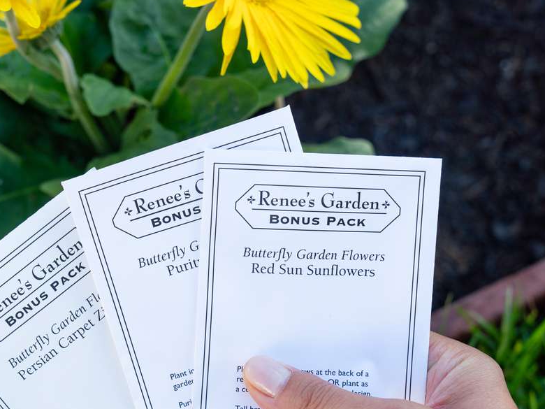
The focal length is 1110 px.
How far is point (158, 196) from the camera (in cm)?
37.6
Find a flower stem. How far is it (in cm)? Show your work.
Position in the image: (78, 97)
Edge pixels: (54, 40), (102, 155)
Size in pixels = √((102 - 54)² + (155 - 40)²) = 125 px
Real size ≈ 4.7 cm
Distance = focal length · real size / size in pixels = 1110 · 4.7 / 125 = 41.7 cm
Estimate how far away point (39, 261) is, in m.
0.378
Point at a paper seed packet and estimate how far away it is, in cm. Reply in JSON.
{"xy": [309, 296], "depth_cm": 37.5}
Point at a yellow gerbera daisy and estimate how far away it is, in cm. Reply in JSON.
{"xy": [26, 31], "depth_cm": 36.1}
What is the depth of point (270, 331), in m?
0.377
